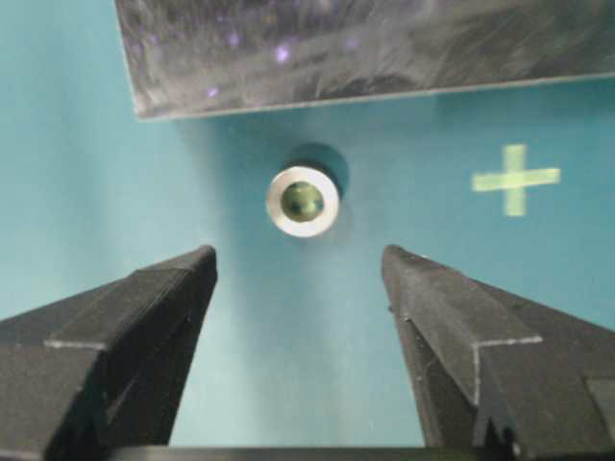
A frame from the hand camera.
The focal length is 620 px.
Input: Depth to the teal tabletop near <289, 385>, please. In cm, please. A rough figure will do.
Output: 25 centimeters, roughly.
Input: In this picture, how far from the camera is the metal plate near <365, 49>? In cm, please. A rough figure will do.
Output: 18 centimeters.
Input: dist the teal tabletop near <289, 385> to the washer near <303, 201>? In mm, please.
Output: It's about 78 millimeters.
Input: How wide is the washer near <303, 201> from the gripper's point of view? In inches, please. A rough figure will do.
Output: About 1 inch.
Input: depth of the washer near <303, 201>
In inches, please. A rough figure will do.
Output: The washer near <303, 201> sits about 9 inches away.
